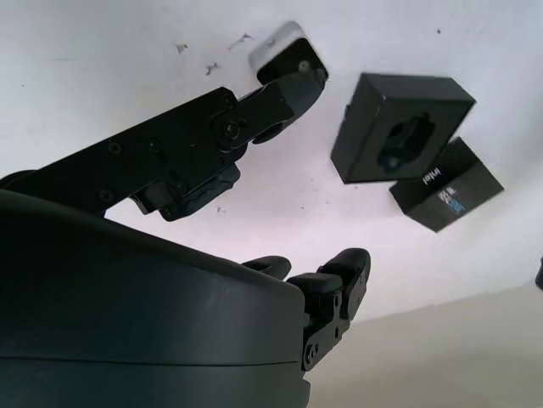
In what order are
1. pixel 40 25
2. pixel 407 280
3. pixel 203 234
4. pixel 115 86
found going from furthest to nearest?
pixel 407 280, pixel 203 234, pixel 115 86, pixel 40 25

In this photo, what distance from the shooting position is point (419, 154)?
28.9 centimetres

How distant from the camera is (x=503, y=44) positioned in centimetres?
26.5

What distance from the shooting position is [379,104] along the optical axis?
236 millimetres

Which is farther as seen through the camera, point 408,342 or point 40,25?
point 408,342

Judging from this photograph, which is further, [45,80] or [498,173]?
[498,173]

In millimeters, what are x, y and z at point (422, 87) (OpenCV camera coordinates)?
(110, -89, 253)

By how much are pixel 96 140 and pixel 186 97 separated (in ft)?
0.25

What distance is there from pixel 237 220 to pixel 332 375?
74.4cm

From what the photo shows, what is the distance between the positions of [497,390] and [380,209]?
908 mm

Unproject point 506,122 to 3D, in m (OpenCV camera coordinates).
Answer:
(0.234, -0.085, 0.340)

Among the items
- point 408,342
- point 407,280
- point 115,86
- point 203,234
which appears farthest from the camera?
point 408,342

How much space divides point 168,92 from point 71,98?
0.06 m

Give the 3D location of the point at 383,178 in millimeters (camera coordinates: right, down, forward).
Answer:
(94, -24, 301)

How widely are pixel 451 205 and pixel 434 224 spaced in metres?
0.04

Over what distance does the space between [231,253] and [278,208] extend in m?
0.09

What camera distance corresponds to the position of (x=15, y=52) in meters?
0.19

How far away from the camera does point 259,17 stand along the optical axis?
205 mm

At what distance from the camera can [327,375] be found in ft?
3.00

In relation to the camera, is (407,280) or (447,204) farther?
(407,280)

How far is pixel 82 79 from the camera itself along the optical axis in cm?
21.0

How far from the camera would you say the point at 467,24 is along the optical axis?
9.60 inches

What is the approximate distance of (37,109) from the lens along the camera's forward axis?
219mm
